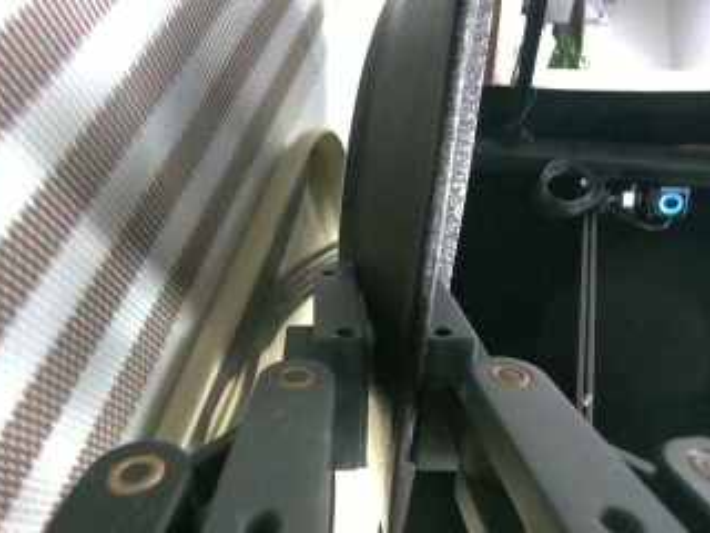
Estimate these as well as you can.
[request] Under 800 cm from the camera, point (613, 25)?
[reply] Yep.
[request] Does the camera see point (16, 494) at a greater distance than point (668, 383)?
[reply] Nope.
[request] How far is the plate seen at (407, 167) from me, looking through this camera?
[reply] Roughly 7.8 cm.
